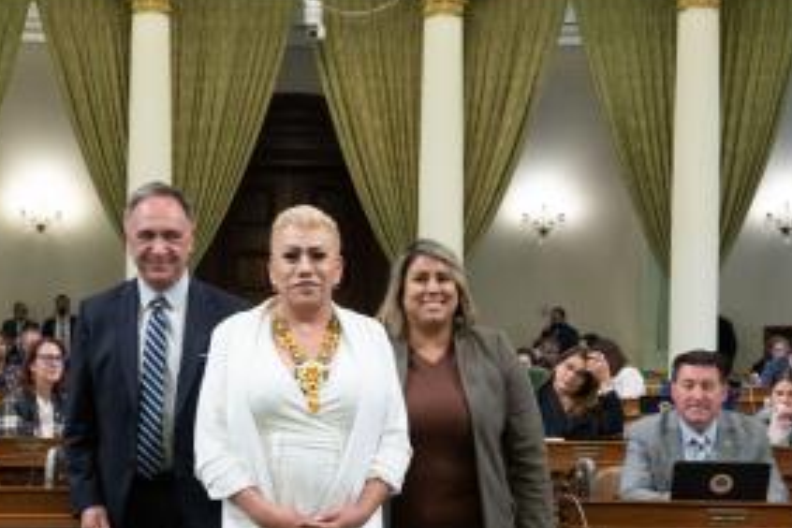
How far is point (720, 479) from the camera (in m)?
3.83
